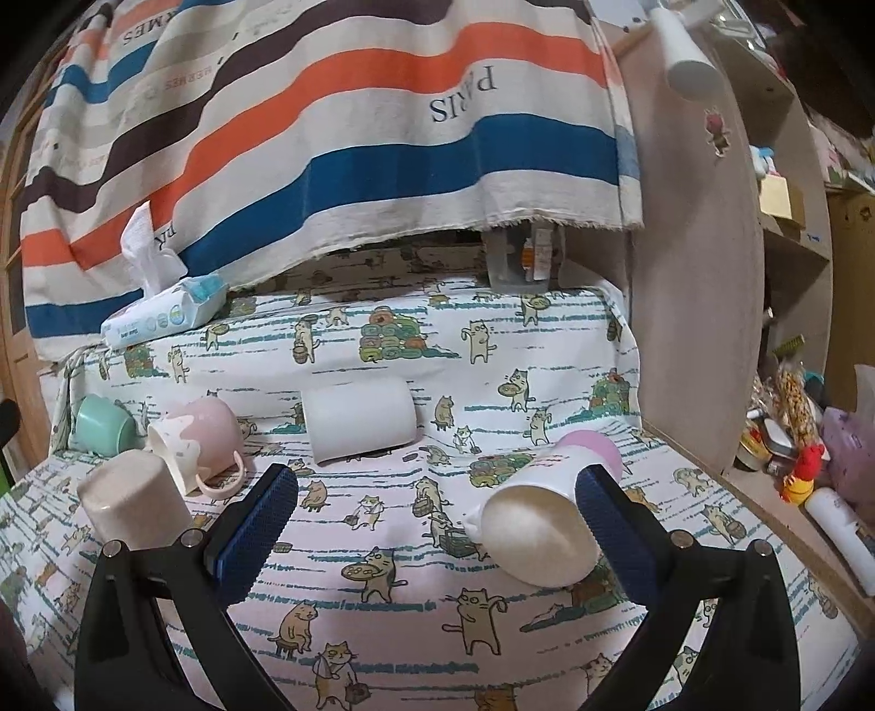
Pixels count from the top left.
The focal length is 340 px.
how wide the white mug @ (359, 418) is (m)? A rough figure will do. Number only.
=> 0.07
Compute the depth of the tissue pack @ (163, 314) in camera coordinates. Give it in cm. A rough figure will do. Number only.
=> 33
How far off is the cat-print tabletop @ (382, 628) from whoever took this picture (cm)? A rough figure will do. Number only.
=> 15
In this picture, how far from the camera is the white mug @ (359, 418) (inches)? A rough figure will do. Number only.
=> 12
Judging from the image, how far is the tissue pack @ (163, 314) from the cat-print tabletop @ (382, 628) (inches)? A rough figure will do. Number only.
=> 17
